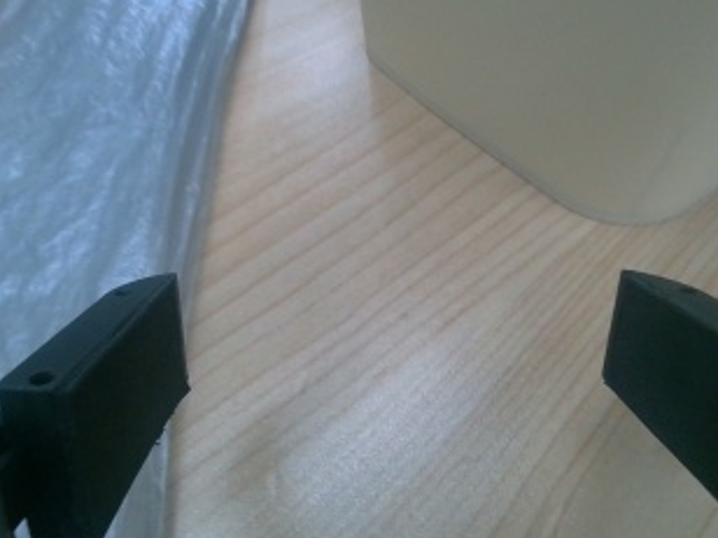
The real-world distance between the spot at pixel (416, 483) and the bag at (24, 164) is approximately 15.2 cm.
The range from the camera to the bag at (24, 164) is 15.8 cm.
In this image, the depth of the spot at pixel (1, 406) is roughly 5.9 cm.
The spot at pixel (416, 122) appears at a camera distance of 18.2 cm.
